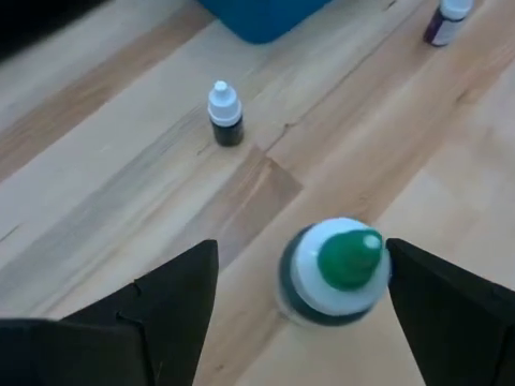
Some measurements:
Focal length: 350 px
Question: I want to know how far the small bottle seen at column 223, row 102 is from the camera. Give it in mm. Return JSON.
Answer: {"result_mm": 179}

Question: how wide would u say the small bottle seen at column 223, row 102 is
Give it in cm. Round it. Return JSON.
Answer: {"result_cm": 2}

